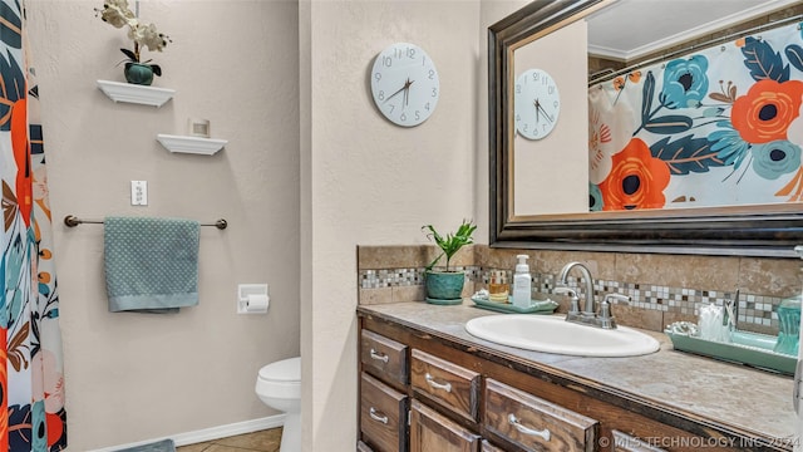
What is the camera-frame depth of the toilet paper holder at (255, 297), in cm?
253.0
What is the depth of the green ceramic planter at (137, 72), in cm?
218.4
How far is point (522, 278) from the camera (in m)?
1.525
